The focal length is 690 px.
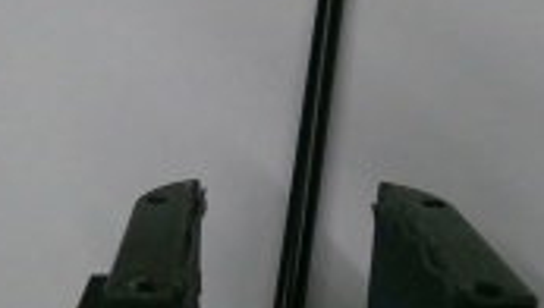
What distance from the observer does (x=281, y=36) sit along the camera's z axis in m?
0.150

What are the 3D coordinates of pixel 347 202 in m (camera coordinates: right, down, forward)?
(0.014, 0.010, 0.136)

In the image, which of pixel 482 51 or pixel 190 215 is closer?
pixel 190 215

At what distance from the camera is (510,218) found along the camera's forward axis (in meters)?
0.132

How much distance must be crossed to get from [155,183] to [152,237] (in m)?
0.056

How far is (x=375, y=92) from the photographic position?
5.64 inches

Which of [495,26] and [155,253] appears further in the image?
[495,26]

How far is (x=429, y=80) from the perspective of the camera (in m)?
0.143

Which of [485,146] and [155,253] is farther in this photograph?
[485,146]

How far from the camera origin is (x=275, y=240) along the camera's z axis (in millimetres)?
134

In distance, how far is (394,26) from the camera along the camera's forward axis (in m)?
0.148

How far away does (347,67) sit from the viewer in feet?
0.479

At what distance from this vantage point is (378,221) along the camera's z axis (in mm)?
96

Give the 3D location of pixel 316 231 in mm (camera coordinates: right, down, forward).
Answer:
(8, 15, 134)

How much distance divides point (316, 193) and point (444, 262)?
0.059 meters

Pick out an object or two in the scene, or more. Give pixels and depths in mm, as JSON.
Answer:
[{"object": "thin black paintbrush", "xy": [306, 187], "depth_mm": 136}]

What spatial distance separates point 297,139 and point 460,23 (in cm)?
4.2

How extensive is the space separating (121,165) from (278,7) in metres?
0.049
